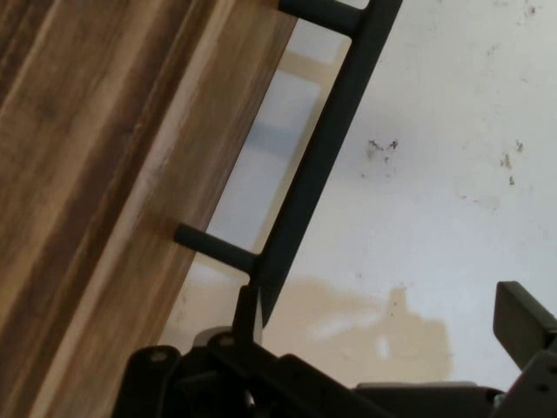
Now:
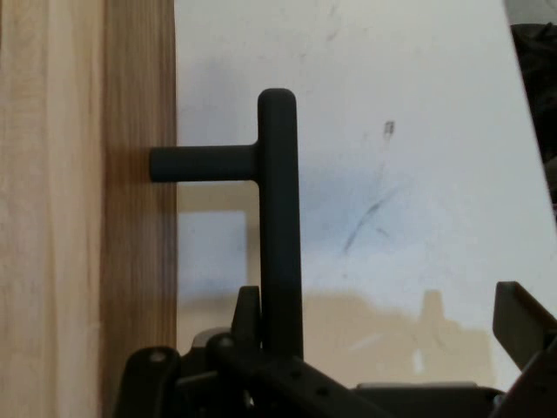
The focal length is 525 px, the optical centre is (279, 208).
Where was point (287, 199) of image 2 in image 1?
moved
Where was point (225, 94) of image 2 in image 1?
out of view
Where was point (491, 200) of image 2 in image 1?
out of view
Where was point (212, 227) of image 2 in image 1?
out of view
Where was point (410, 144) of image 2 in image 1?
out of view
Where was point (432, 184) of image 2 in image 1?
out of view
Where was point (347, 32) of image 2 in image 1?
out of view
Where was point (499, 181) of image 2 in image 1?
out of view
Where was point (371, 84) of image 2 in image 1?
out of view
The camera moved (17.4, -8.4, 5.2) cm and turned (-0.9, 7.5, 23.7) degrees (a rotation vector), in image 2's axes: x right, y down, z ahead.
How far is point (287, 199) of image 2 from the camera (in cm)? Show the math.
In image 1: it moved, so can't triangulate
Depth by eye ~ 17.4 cm
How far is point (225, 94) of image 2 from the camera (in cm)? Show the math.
In image 1: out of view, so can't triangulate
Depth by eye ~ 27.1 cm
